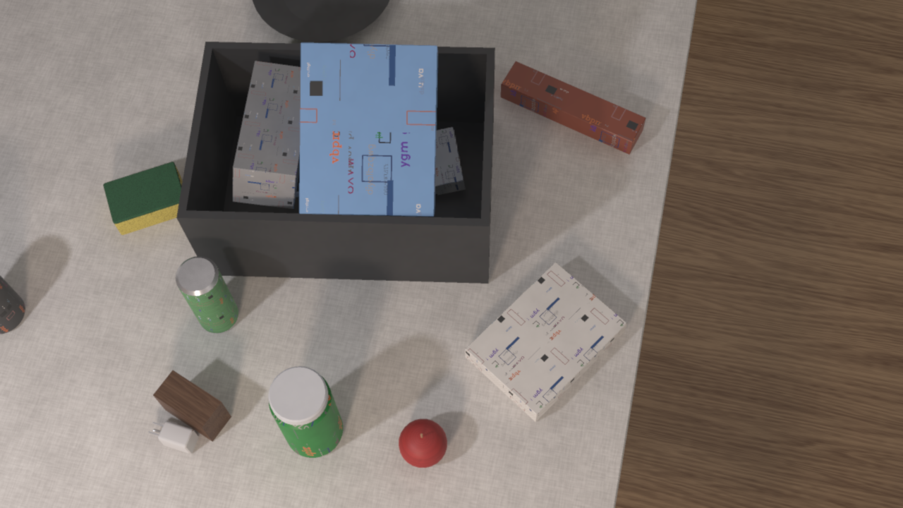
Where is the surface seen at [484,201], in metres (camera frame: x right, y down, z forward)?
(0.040, -0.064, 1.376)

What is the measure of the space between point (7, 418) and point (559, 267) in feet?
2.419

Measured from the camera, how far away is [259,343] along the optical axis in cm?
148.6

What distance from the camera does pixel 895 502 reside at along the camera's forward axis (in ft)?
6.495

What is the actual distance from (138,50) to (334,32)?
0.969 feet

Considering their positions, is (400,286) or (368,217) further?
(400,286)

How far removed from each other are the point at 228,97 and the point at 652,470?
99.8 centimetres

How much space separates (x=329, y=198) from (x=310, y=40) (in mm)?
388

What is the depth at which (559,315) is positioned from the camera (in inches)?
57.43

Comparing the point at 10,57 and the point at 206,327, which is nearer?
the point at 206,327

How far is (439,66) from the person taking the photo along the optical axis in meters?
1.498

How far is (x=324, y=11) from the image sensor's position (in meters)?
1.708

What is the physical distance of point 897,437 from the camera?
202.9 centimetres

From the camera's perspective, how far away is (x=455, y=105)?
1.582 m

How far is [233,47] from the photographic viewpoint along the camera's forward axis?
1482 millimetres

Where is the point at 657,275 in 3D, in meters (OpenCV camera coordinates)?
(0.395, 0.041, 2.175)

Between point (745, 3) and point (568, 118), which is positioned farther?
point (745, 3)
